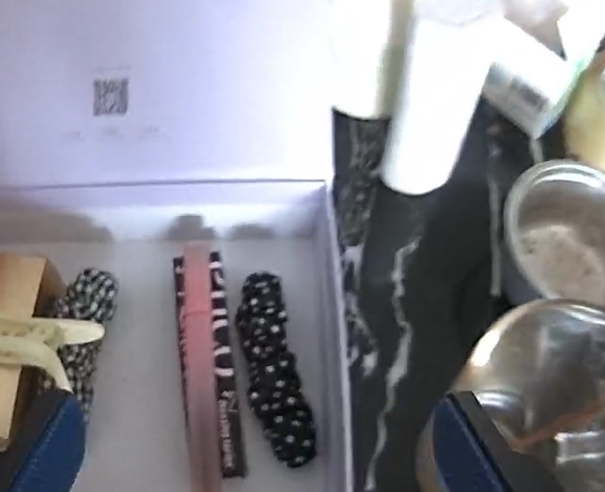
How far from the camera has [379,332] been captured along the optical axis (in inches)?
12.31

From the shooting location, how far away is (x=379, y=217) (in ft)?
1.145

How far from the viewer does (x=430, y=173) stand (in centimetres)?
34.5

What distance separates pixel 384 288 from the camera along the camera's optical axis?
0.326m

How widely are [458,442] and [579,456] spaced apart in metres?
0.158

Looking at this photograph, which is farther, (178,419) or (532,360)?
(178,419)

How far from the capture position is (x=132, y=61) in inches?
10.86

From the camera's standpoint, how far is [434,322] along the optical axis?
31.6cm

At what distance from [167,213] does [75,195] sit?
5.1cm

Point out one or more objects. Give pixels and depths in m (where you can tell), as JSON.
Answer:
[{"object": "black marbled tabletop", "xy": [392, 445], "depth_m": 0.281}, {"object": "glass mug", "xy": [581, 389]}]

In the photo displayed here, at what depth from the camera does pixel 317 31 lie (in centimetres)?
27.8

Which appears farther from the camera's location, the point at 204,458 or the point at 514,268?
the point at 514,268

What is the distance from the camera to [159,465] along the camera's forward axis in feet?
0.880

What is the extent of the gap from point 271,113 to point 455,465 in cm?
21.2

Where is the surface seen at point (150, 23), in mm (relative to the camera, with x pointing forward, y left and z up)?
(274, 77, 114)

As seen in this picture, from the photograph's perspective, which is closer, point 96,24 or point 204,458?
point 204,458

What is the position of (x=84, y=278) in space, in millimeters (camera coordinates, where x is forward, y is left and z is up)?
(286, 113, -17)

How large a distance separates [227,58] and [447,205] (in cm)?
16.5
